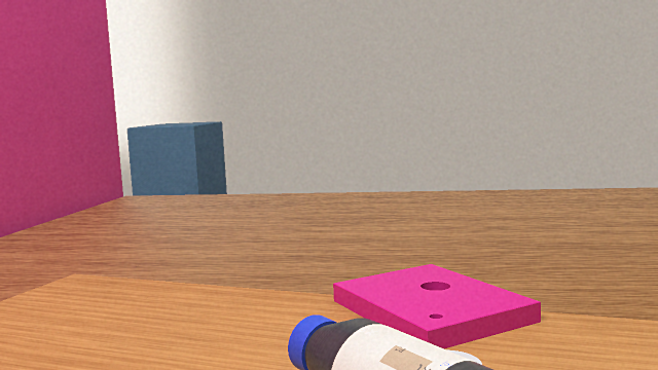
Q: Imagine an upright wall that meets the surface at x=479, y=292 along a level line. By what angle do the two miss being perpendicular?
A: 0 deg.
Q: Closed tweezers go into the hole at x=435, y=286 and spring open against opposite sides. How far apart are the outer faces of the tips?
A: 2.1 cm.
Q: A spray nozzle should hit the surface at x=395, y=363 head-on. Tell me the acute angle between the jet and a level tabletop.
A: 57 deg.
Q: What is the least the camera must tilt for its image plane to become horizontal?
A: 82 deg.
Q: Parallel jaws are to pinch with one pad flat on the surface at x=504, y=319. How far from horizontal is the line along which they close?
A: 0 deg.
